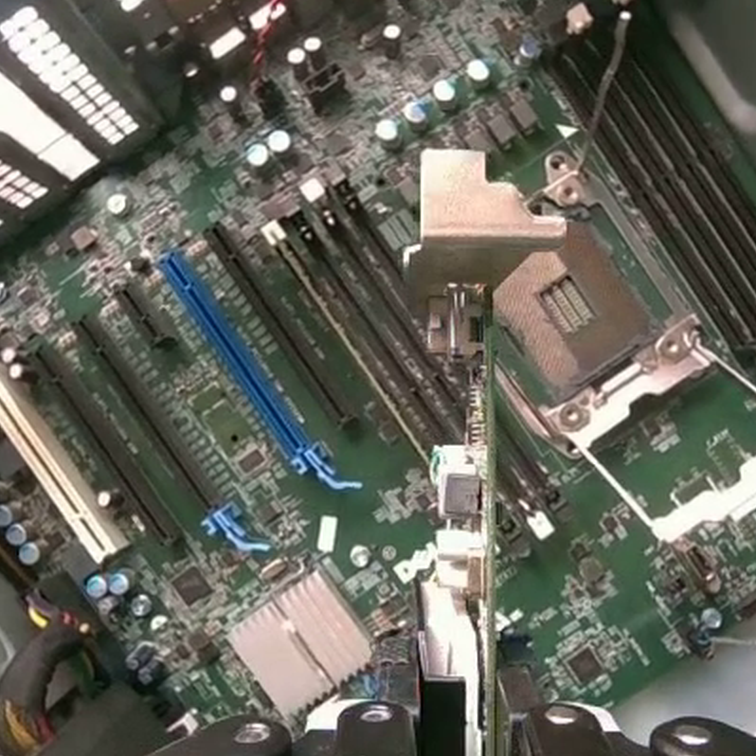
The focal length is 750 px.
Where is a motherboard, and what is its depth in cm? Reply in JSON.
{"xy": [209, 395], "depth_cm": 28.9}
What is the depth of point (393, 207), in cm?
28.7
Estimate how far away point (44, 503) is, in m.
0.29
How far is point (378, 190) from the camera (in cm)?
28.7
